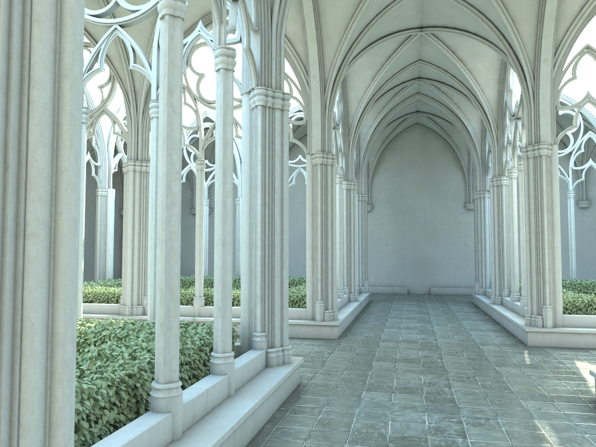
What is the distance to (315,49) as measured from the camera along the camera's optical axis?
11.2 meters

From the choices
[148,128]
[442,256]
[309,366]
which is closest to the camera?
[309,366]

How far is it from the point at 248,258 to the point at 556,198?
697cm

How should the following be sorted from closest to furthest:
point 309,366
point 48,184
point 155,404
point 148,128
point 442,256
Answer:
point 48,184
point 155,404
point 309,366
point 148,128
point 442,256

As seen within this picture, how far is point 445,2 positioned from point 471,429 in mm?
9760

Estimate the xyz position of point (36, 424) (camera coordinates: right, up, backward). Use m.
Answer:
(-1.23, -0.95, -2.43)

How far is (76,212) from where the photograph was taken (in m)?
2.59

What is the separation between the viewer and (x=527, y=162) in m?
10.8

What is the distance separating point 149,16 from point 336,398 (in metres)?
6.06

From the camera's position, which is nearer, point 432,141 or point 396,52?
point 396,52

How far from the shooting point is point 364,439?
16.8 feet

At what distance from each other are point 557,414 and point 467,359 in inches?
120

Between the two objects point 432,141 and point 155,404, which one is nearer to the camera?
point 155,404

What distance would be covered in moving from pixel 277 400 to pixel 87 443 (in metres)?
2.74

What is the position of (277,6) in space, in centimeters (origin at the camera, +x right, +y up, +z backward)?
(-28, 299, -711)

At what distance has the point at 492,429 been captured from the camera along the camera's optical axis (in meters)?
5.40

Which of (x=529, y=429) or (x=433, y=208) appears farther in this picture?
(x=433, y=208)

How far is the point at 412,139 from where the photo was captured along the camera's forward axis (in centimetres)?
2378

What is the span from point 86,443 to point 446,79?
15383 mm

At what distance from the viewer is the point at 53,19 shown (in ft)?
8.44

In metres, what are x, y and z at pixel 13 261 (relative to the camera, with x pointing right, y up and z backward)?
(-1.34, -0.18, -2.43)

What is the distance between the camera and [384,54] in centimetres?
1460

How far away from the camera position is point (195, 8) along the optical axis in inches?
473
